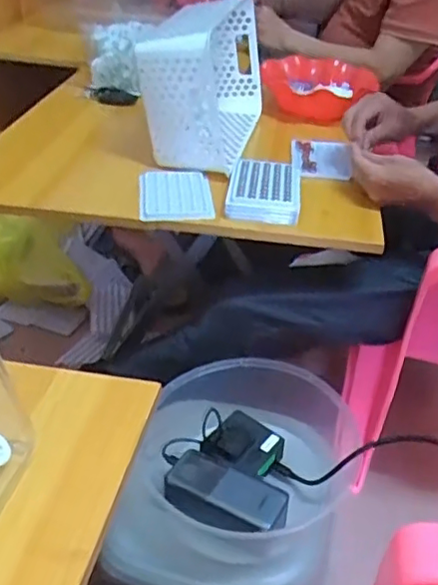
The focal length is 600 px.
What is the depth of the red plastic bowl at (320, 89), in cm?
115.1
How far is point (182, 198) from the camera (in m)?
0.82
